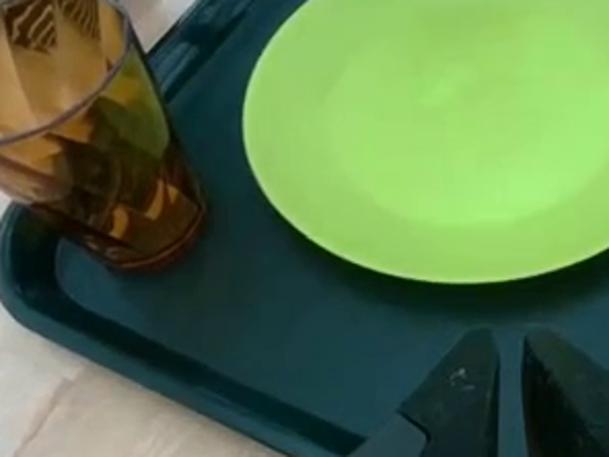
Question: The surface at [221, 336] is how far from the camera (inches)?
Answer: ~13.0 inches.

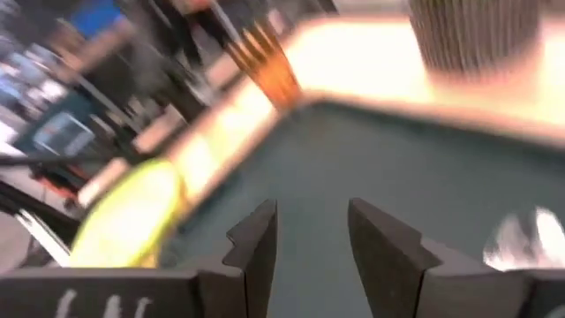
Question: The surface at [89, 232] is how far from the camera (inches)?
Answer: ~20.4 inches.

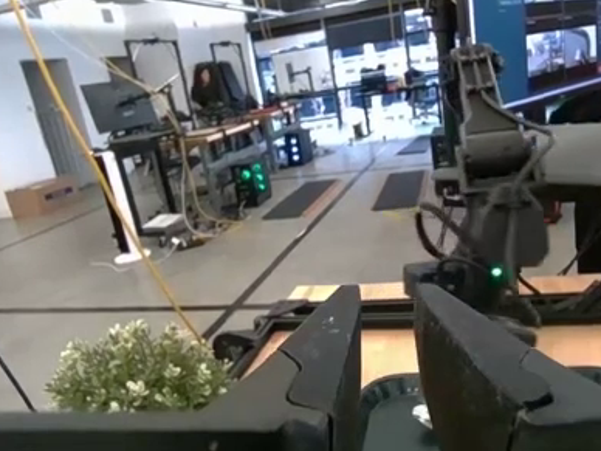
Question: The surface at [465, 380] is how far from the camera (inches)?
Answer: ~2.8 inches.

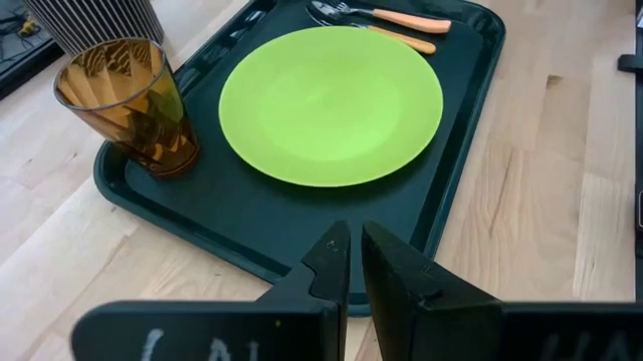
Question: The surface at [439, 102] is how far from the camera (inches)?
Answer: ~13.8 inches.

